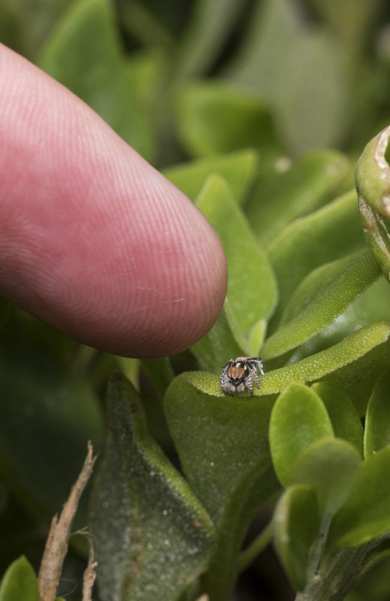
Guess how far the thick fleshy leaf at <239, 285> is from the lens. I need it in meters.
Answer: 0.108
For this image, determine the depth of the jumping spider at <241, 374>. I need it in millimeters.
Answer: 91
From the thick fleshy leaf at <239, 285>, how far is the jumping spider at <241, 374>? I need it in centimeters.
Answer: 1.9
